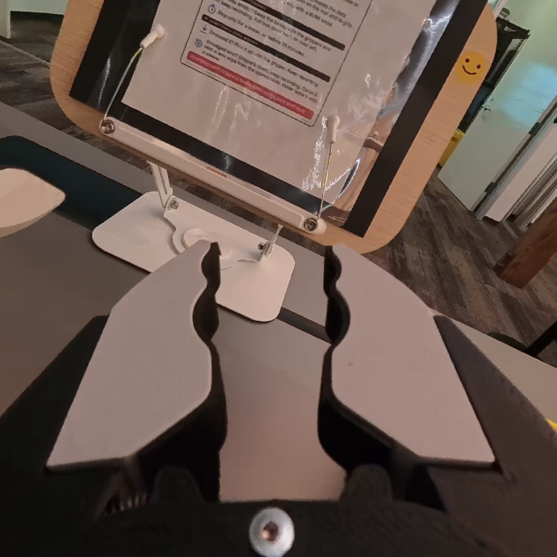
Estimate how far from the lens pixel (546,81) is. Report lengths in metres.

~3.530 m

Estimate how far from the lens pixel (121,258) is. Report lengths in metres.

~0.406 m

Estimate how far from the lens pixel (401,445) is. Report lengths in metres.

~0.066 m

